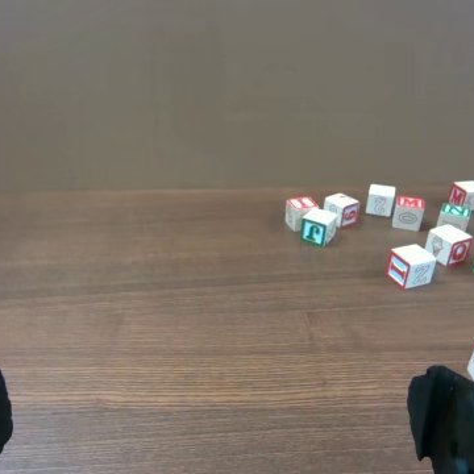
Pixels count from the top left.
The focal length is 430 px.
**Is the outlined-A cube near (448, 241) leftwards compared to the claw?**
no

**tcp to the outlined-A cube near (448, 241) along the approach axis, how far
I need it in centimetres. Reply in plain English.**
Roughly 31.8 centimeters.

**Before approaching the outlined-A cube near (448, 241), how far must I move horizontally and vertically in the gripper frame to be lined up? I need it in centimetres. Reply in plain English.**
Move 23.6 centimeters to the right and 12.2 centimeters down.

